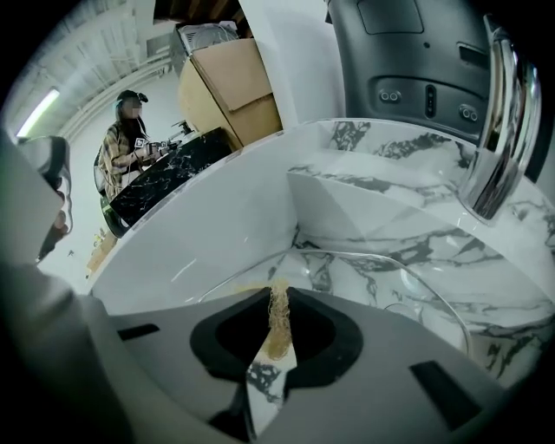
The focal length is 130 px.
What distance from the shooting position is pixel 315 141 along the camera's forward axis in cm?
15.8

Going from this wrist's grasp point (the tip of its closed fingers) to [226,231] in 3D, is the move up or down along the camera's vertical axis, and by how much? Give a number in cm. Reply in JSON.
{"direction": "up", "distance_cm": 4.4}

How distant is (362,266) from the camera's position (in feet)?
0.512

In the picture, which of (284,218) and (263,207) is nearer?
(263,207)

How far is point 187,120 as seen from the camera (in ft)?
1.873

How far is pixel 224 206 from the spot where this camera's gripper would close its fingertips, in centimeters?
8.0

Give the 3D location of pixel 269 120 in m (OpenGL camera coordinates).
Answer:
(-0.038, 0.417, -0.450)

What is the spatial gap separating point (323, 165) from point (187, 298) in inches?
8.39

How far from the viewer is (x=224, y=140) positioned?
1.494ft

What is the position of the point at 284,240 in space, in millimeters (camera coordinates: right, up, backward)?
(8, -27, -206)

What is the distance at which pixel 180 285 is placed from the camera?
4.19 inches

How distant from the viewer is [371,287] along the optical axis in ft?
0.478

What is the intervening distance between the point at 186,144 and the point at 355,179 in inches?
21.18

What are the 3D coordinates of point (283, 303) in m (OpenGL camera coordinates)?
(0.004, -0.066, -0.097)

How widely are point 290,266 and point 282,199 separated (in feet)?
0.350

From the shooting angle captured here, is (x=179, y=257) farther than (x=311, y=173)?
No

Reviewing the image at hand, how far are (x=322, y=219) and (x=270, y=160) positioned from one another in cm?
9.3

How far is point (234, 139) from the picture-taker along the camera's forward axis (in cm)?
44.2

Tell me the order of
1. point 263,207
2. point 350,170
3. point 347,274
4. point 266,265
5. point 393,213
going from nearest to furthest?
point 393,213
point 350,170
point 263,207
point 347,274
point 266,265

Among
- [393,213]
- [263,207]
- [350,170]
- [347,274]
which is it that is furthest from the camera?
[347,274]

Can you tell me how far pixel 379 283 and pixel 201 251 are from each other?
219 mm

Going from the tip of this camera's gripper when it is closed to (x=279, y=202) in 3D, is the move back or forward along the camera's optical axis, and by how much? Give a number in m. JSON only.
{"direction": "forward", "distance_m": 0.054}

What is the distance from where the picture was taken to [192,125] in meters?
0.579

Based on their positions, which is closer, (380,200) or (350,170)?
(380,200)

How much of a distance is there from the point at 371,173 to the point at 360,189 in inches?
1.22

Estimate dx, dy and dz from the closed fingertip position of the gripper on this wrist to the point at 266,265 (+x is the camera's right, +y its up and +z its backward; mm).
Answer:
(-12, -14, -95)

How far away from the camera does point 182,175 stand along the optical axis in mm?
408
